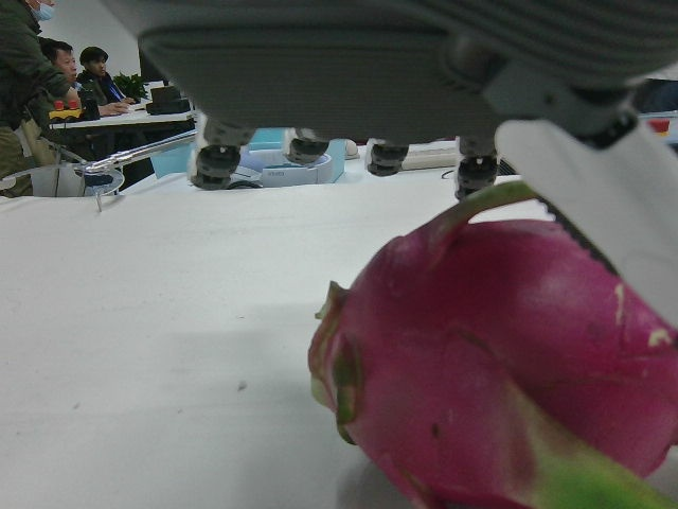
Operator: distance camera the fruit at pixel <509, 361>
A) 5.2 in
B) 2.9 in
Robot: A
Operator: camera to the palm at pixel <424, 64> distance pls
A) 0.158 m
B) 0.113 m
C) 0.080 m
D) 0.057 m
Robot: C
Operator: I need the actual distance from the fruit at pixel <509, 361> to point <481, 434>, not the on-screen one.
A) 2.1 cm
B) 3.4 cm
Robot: A
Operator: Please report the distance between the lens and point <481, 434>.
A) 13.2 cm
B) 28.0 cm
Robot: A
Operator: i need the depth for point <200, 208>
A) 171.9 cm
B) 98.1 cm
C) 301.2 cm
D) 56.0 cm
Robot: D
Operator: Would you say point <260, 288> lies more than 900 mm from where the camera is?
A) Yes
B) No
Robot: B
